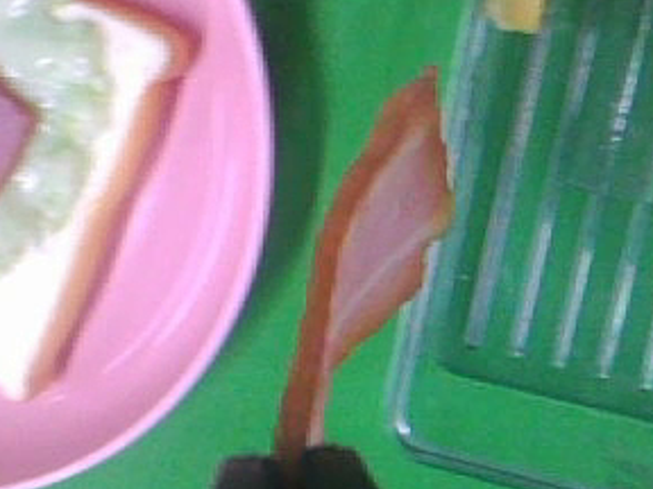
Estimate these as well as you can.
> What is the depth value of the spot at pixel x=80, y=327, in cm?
31.2 centimeters.
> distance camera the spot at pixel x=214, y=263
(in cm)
28.6 centimeters.
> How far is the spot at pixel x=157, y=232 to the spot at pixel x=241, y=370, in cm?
4.5 centimeters.
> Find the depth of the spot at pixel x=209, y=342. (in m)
0.278 meters.
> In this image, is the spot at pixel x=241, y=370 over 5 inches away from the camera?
Yes.
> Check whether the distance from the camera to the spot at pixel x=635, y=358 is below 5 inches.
No.
